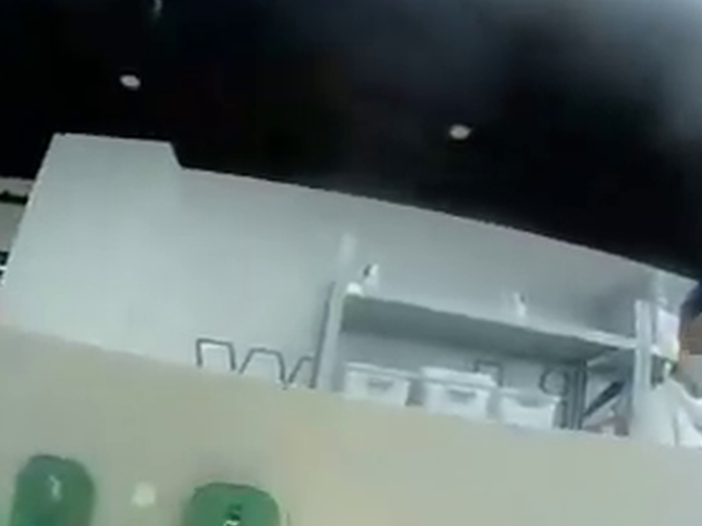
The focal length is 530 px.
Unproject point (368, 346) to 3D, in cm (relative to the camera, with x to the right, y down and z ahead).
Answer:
(9.2, 40.1, 258.6)

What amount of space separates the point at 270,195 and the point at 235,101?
1.913 ft

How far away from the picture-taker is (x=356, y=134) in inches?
107.09

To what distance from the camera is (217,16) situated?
212.0 cm

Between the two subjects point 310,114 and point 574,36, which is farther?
point 310,114

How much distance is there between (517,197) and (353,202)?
96.5cm

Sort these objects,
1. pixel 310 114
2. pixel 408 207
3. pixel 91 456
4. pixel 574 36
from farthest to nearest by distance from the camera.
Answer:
1. pixel 408 207
2. pixel 310 114
3. pixel 574 36
4. pixel 91 456

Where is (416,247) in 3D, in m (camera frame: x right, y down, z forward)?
(0.367, -0.085, 2.956)

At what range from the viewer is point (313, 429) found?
13.9 centimetres

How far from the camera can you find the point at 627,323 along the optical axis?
2642 mm

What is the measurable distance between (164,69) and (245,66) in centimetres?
41.2

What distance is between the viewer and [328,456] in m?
0.137

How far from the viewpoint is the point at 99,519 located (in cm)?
12.1

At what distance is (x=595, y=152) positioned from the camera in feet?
8.528

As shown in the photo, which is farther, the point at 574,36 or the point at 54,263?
the point at 54,263

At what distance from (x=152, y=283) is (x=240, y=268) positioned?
46.8cm

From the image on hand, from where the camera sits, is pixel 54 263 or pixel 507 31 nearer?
pixel 507 31

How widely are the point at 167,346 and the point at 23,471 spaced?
2.544 metres

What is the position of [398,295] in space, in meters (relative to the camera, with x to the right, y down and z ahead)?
(0.201, 0.133, 2.208)

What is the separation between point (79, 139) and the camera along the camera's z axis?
9.123 feet

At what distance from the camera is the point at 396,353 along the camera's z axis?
2602 mm

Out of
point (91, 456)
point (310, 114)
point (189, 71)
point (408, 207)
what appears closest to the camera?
point (91, 456)

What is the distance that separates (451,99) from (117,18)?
160.4cm
